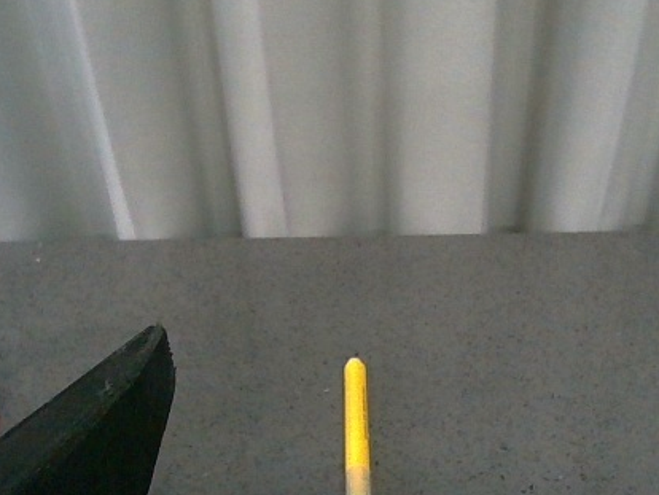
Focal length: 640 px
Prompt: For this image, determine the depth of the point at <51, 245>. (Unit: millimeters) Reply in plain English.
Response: The camera is separated from the point at <51, 245> by 657 mm.

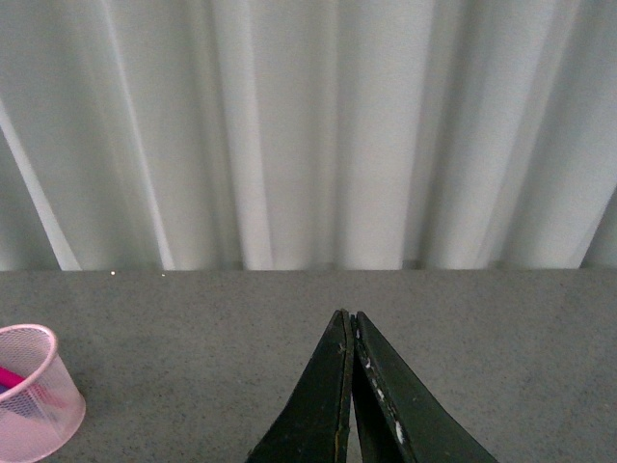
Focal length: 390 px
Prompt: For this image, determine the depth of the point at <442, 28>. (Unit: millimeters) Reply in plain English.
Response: The camera is separated from the point at <442, 28> by 455 mm.

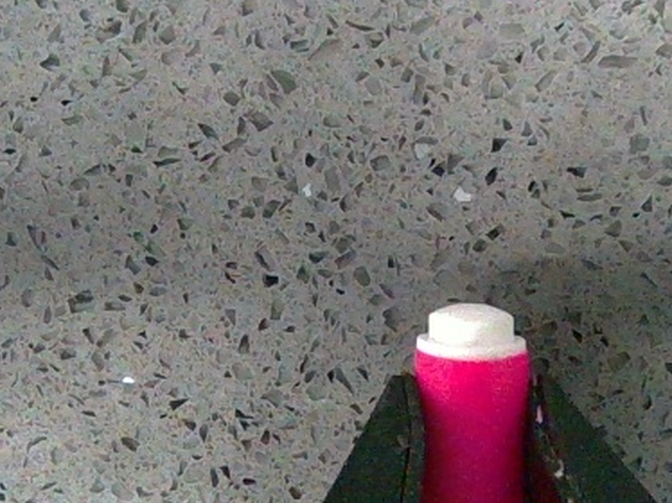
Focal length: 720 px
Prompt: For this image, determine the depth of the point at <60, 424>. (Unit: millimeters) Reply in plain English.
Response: The camera is separated from the point at <60, 424> by 120 mm.

